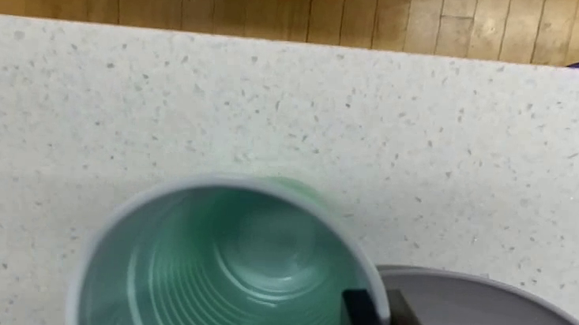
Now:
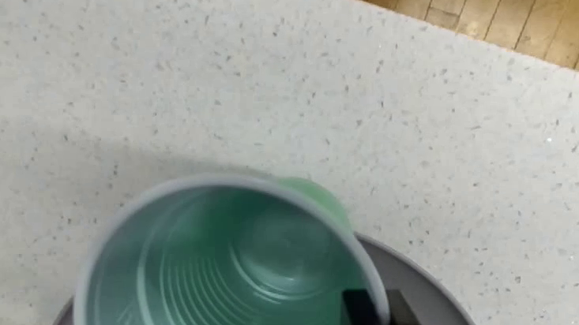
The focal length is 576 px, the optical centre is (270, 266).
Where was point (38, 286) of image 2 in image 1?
out of view
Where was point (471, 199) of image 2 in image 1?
out of view
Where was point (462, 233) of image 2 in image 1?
[577, 265]
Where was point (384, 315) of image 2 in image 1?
on the gripper
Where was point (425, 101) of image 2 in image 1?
[514, 141]
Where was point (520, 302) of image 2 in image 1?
out of view
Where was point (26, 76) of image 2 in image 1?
[108, 194]
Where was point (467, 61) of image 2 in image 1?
[552, 92]
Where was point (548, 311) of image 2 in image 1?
out of view
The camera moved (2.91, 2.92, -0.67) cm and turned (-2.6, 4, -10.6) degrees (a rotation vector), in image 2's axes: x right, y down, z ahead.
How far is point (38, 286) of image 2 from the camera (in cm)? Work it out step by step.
Match in image 1: out of view, so can't triangulate
Estimated depth ≈ 31.9 cm
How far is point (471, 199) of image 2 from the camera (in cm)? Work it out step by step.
Match in image 1: out of view, so can't triangulate
Estimated depth ≈ 29.1 cm
